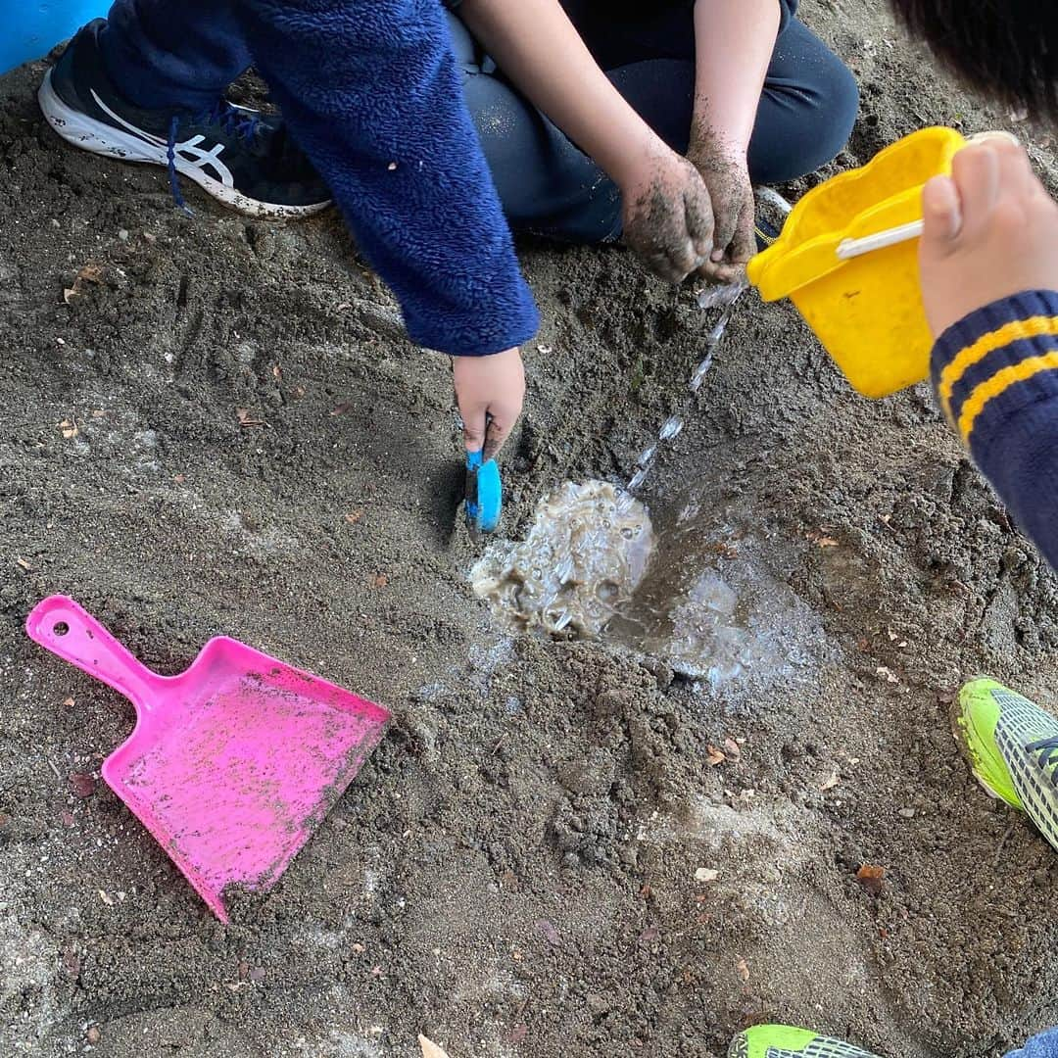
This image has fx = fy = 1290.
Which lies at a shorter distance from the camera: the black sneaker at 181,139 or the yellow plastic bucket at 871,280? yellow plastic bucket
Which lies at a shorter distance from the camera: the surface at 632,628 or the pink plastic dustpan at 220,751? pink plastic dustpan at 220,751
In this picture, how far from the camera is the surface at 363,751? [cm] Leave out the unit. 81.8
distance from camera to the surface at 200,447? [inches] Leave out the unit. 35.8
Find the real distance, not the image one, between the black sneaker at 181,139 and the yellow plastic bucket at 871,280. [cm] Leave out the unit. 51.9
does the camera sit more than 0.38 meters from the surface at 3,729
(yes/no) Yes.
